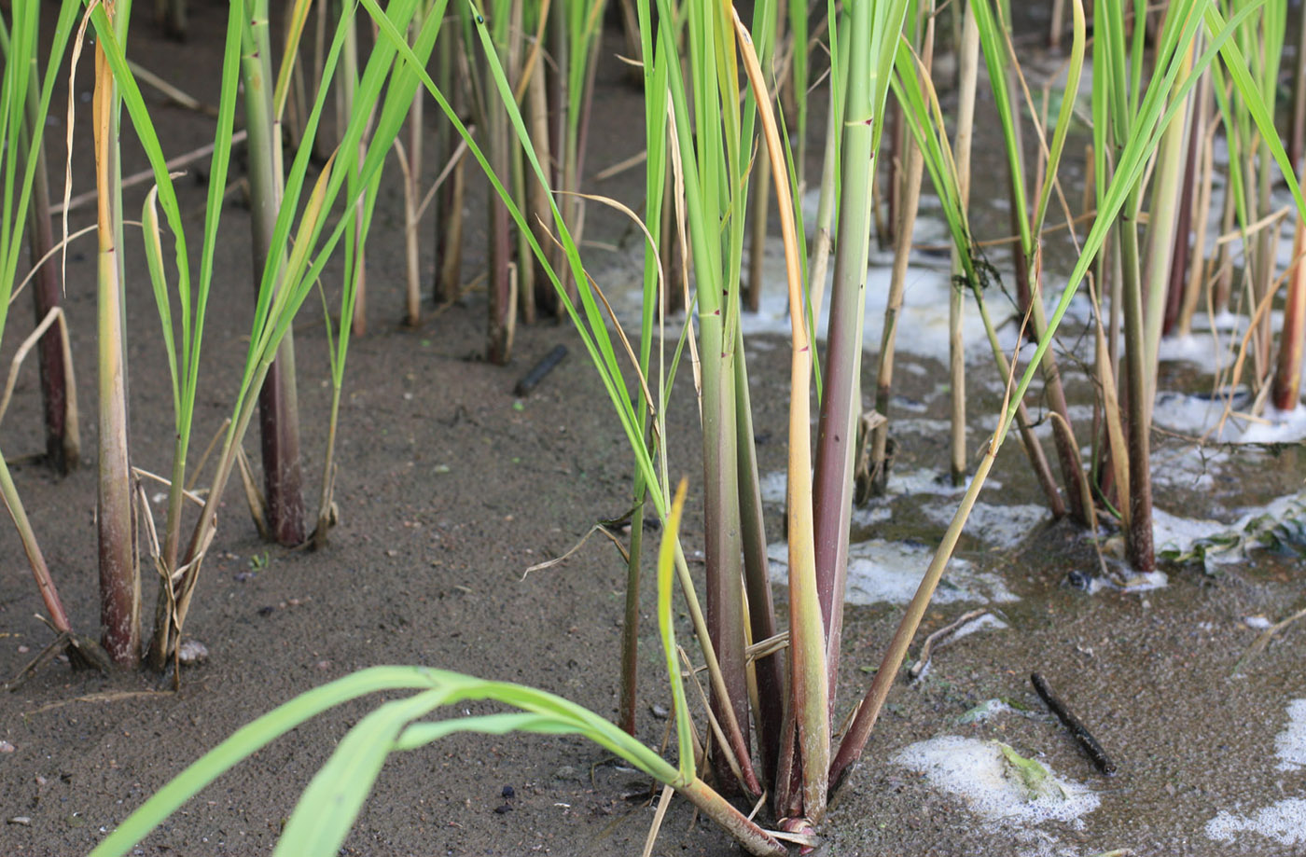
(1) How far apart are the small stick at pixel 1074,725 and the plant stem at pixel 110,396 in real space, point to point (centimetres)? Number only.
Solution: 46.4
